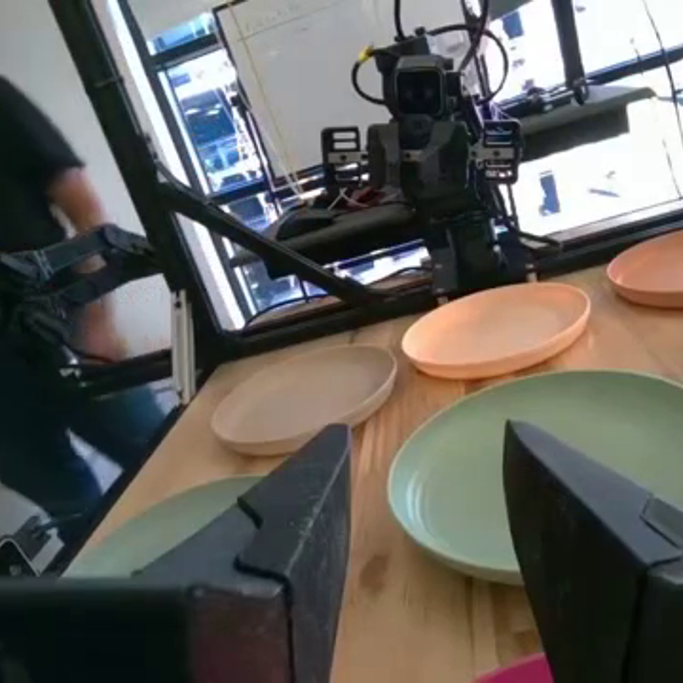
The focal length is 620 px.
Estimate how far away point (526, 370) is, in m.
0.54
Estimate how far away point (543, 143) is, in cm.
101.3
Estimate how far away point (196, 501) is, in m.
0.47
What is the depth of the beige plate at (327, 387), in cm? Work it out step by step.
Actual size: about 18.5 cm
Opposite edges: (218, 436), (396, 360)
Size in the image = sqrt((396 - 218)^2 + (436 - 360)^2) = 194 px
Depth = focal length * actual size / size in the image = 620 * 18.5 / 194 = 59.1 cm
